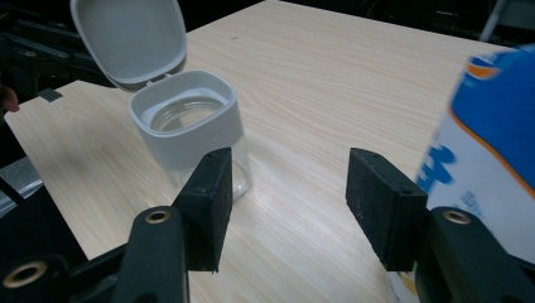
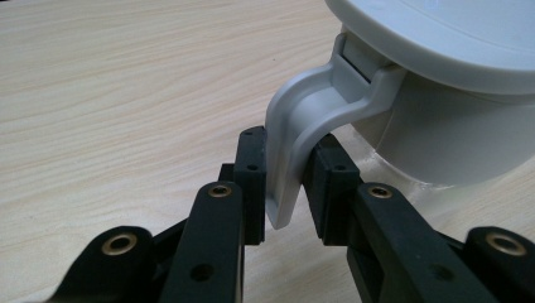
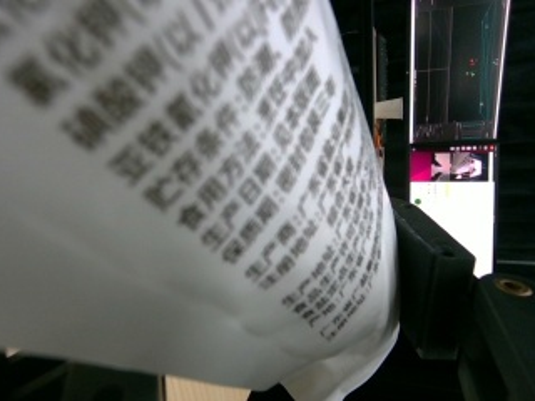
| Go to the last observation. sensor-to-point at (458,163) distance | 217.8 cm |
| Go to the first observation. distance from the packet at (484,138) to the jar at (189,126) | 15.6 cm |
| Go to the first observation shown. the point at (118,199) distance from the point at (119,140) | 9.4 cm |
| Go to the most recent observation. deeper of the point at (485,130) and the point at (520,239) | The point at (520,239) |
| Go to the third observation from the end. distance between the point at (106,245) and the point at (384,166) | 24.6 cm |
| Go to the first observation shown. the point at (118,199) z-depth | 27.4 cm |
